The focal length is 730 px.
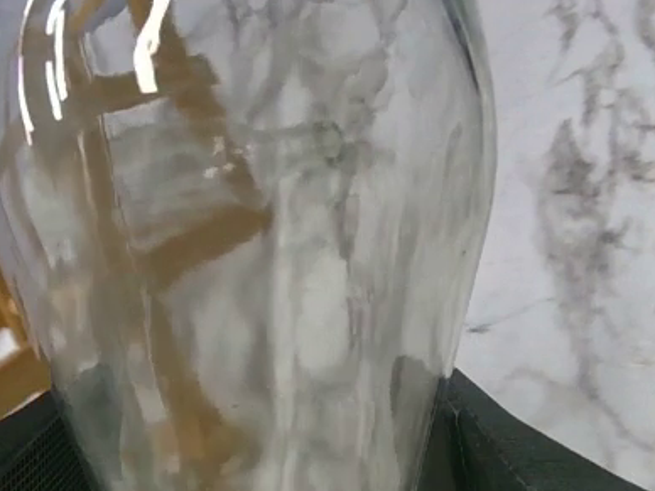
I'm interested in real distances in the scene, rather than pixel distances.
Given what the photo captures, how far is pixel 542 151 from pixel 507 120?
0.028 meters

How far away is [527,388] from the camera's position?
0.326m

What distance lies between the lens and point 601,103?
1.165 feet

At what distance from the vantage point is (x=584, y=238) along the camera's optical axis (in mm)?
335

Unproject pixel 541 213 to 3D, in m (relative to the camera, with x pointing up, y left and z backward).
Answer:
(0.015, -0.101, -0.353)

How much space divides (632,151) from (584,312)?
0.078m

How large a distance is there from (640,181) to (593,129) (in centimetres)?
3.7

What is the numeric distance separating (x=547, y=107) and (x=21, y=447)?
32.9 centimetres

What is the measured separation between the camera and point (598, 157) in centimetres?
34.6

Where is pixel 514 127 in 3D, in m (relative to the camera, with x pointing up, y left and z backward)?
(0.060, -0.094, -0.378)

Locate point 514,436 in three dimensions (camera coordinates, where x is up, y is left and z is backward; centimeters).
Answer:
(-2.7, -2.6, -10.2)

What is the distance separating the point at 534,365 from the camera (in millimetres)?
328

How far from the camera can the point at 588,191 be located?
1.125 ft

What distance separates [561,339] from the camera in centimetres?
32.5

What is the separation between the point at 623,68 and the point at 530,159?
0.059 m

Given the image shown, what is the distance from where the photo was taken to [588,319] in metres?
0.322

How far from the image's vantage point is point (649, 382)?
298 mm
